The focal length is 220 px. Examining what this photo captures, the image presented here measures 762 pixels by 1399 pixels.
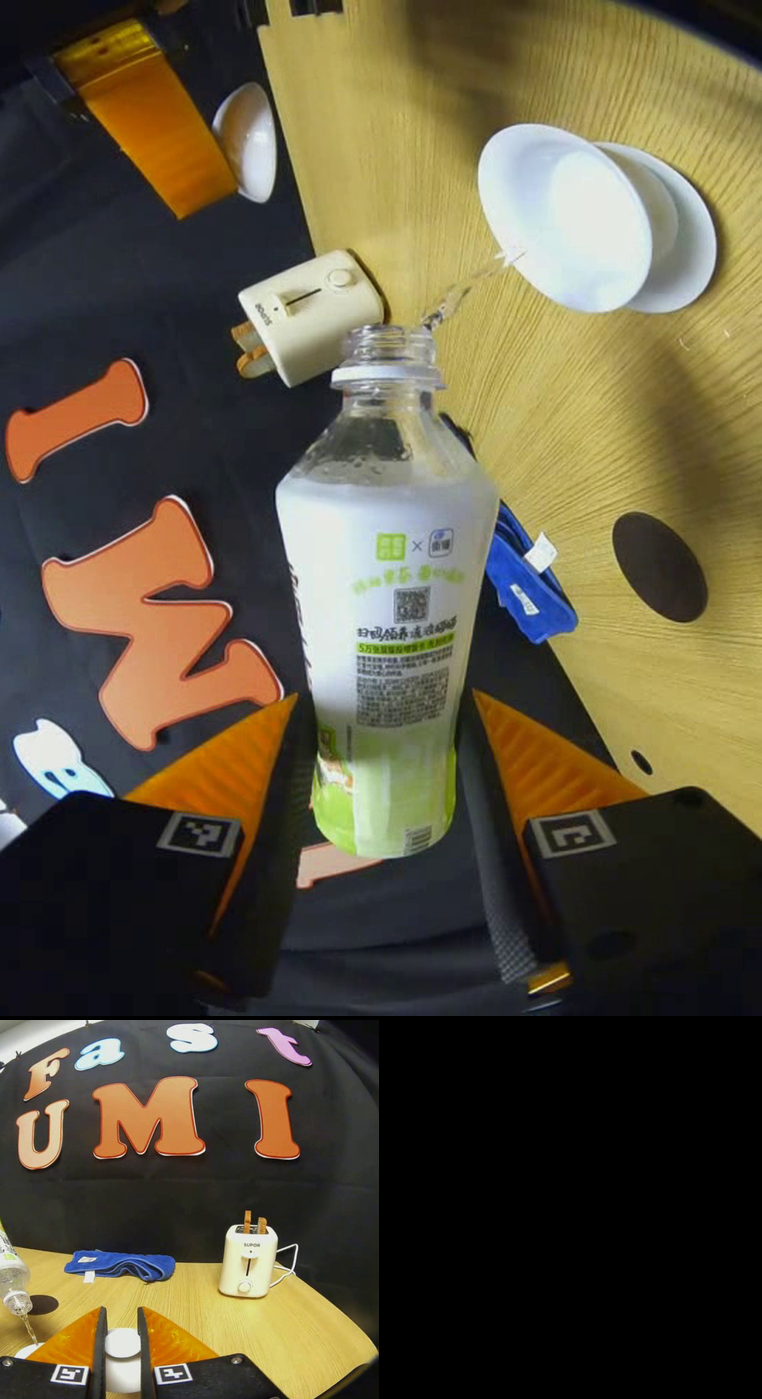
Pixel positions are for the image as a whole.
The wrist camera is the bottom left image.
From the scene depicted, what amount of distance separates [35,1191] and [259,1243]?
738 mm

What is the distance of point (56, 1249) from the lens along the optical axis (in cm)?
64.4

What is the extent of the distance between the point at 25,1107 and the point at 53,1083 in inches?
6.95

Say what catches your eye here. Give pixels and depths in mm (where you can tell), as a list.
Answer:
- lid [123, 1343]
- toaster [248, 1268]: 382 mm

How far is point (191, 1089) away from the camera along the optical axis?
52.1cm

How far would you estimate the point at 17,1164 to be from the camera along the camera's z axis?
60.7 cm

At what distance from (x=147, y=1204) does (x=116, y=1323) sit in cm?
38.0

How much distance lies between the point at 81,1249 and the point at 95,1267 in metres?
0.16

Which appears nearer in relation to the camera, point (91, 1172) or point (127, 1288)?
point (127, 1288)

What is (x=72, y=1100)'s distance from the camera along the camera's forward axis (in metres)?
0.57

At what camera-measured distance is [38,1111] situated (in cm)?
57.8

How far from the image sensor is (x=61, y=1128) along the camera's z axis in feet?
1.89

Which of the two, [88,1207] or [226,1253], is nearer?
[226,1253]

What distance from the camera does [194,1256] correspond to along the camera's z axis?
61.3cm

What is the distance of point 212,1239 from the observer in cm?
59.4

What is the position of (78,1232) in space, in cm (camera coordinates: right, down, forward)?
(-36.2, 8.9, 62.8)

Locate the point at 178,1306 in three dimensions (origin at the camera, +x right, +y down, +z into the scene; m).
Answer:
(-0.008, 0.210, 0.374)

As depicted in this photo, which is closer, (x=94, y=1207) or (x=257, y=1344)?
(x=257, y=1344)
